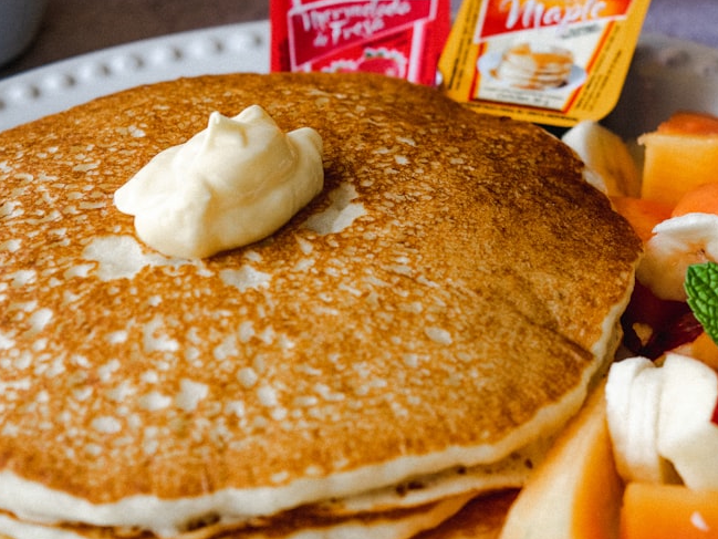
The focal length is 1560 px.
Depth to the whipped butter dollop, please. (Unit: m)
0.306
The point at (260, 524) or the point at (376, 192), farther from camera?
point at (376, 192)
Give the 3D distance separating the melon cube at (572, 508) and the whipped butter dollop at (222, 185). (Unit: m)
0.093
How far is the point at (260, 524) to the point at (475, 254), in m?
0.073
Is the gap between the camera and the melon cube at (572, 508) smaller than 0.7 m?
yes
